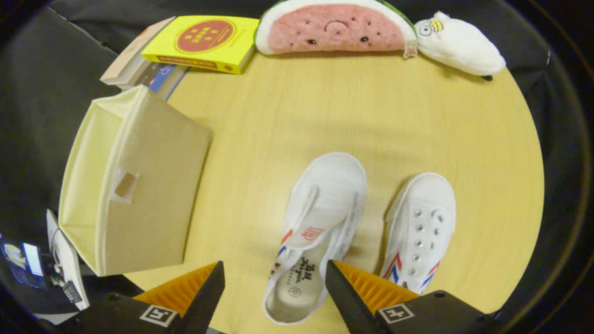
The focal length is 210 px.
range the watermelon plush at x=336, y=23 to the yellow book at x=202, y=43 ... 271 mm.
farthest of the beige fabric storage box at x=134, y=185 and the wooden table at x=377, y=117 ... The wooden table.
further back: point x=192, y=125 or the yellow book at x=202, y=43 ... The yellow book at x=202, y=43.
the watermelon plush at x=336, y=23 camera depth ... 252 mm.
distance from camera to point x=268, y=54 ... 367 mm.
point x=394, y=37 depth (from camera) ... 256 mm.
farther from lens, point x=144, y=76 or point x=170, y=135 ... Point x=144, y=76.
